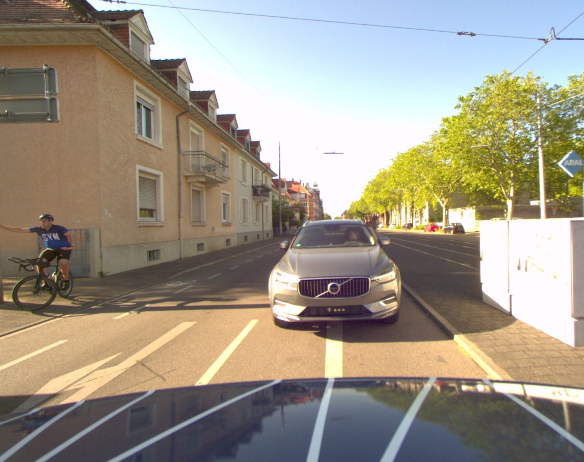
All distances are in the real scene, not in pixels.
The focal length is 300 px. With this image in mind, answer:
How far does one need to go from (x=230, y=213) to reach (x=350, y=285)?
18718 mm

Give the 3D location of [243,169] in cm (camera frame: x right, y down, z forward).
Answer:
(-377, -510, 2545)

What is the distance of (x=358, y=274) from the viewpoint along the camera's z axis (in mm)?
3940

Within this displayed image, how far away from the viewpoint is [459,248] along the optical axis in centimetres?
1529

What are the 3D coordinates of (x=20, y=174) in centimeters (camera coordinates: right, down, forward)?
(-821, -172, 1045)

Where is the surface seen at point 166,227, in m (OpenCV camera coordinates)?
(-5.27, -0.16, 13.77)

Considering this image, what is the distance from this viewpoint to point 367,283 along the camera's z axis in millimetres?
3823

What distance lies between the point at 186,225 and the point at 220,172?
3757mm

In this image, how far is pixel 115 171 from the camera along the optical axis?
1090cm

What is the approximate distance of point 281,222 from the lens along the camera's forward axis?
3930 cm

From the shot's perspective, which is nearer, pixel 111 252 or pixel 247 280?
pixel 247 280

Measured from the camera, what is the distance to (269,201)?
98.6 ft

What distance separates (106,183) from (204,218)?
723 centimetres

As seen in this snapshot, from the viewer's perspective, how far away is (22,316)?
21.1 ft

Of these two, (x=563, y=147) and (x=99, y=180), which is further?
(x=563, y=147)

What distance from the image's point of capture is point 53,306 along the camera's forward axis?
726 cm

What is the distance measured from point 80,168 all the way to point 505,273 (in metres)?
11.6

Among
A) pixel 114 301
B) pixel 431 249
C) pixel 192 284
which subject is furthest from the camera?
pixel 431 249

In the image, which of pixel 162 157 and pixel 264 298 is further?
pixel 162 157

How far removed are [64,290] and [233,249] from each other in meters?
13.9

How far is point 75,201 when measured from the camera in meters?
10.2

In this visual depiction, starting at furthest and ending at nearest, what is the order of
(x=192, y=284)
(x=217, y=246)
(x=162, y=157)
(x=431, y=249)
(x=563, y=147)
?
1. (x=563, y=147)
2. (x=217, y=246)
3. (x=431, y=249)
4. (x=162, y=157)
5. (x=192, y=284)

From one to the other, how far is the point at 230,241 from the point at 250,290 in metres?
13.7
